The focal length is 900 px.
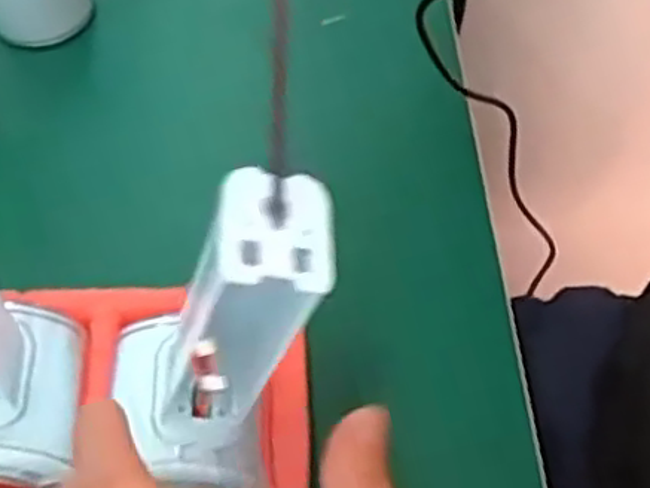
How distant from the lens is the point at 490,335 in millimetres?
526

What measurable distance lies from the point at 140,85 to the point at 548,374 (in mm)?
280

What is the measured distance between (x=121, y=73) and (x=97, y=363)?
22.2 centimetres

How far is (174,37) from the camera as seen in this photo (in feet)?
1.653

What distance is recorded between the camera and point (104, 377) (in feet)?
1.055

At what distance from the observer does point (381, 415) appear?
0.266 metres

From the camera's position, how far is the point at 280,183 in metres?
0.217

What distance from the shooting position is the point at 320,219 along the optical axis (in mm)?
217

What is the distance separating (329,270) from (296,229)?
0.042 ft

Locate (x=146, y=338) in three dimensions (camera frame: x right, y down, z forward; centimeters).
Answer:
(-6.0, 3.2, 29.9)

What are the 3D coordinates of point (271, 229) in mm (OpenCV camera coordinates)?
(-13, -3, 211)

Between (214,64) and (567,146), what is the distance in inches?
10.72

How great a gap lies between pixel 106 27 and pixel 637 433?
13.38 inches

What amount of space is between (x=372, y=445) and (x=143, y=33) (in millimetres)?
315

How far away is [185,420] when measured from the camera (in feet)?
0.917

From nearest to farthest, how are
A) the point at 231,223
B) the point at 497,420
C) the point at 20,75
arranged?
the point at 231,223
the point at 20,75
the point at 497,420

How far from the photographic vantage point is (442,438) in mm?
504

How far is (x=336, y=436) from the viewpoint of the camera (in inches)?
10.29

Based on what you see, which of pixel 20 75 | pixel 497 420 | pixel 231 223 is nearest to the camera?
pixel 231 223

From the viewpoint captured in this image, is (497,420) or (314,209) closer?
(314,209)

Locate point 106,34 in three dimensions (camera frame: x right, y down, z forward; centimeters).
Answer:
(-11.9, -11.4, 48.3)

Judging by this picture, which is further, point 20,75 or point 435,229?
point 435,229
